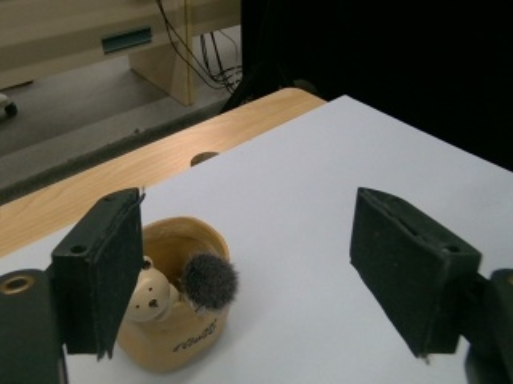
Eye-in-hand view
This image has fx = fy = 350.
**If you had to point to where the small tan pot seen at (162, 343) isn't, would you point left or right of centre?**
Right.

**Which way should I slide the picture under the crop box to centre the small tan pot seen at (162, 343), left or right?**
Right.

